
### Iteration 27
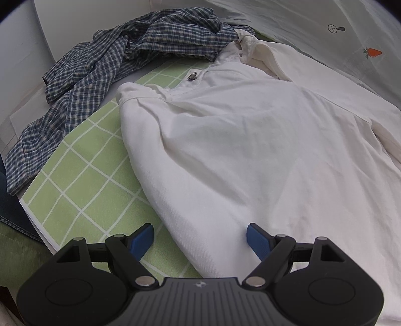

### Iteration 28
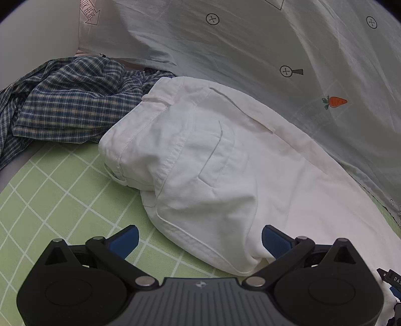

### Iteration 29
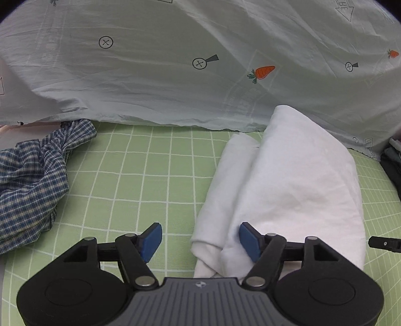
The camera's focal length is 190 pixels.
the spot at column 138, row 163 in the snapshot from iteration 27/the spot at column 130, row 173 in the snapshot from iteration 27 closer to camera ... spot at column 138, row 163 in the snapshot from iteration 27
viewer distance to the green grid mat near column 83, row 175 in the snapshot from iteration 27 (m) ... 0.181
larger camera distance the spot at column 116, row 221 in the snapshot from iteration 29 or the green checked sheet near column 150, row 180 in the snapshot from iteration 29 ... green checked sheet near column 150, row 180 in the snapshot from iteration 29
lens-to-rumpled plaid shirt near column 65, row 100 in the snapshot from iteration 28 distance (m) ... 0.165
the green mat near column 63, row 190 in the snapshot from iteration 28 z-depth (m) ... 0.178
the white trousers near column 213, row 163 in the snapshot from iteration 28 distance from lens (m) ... 0.169
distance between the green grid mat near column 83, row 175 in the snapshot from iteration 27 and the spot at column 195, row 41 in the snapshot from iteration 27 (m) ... 0.262
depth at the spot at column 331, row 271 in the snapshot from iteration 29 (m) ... 0.056
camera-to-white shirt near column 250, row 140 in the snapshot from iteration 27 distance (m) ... 0.165
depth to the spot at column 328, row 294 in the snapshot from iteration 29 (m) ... 0.044
